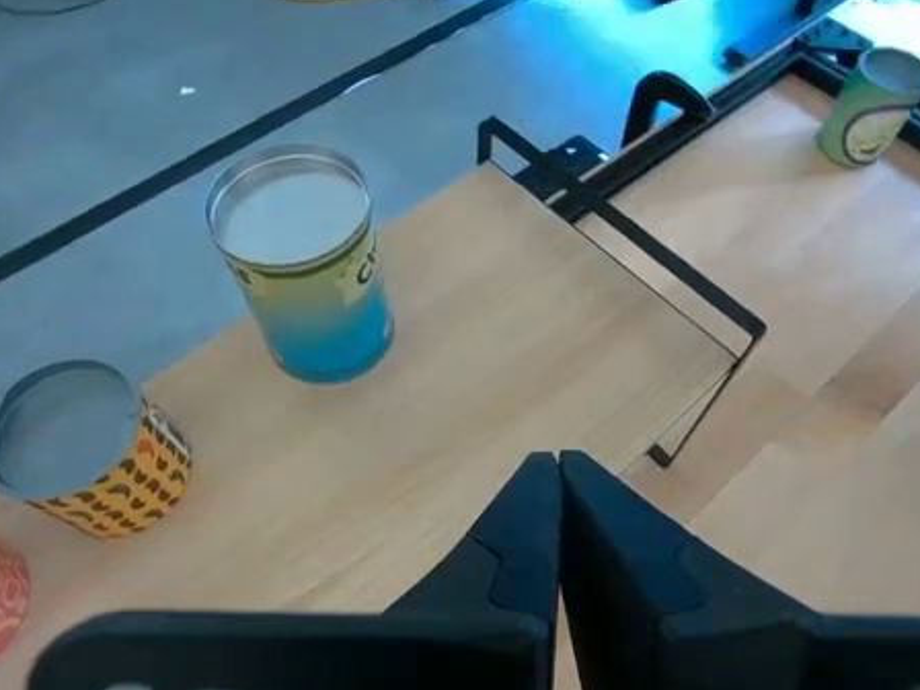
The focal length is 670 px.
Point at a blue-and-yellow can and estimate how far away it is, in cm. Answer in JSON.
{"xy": [288, 210], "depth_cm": 27.5}
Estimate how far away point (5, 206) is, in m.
1.725
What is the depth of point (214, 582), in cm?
29.2
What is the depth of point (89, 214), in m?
1.717
